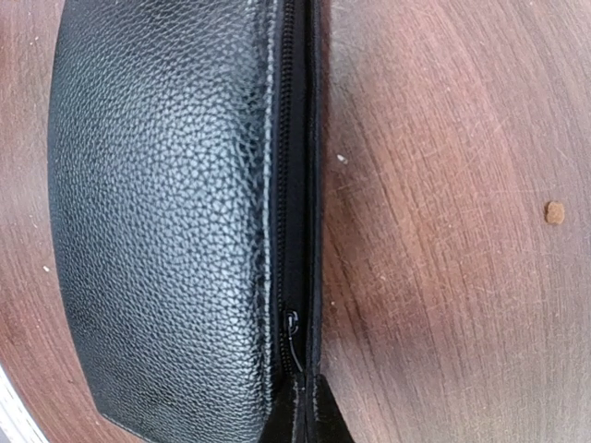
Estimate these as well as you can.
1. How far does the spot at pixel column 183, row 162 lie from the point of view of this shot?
Around 0.073m.
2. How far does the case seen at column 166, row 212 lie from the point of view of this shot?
Around 0.076m.
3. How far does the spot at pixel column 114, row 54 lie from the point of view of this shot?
Around 0.075m.
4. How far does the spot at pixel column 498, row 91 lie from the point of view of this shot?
Around 0.089m.
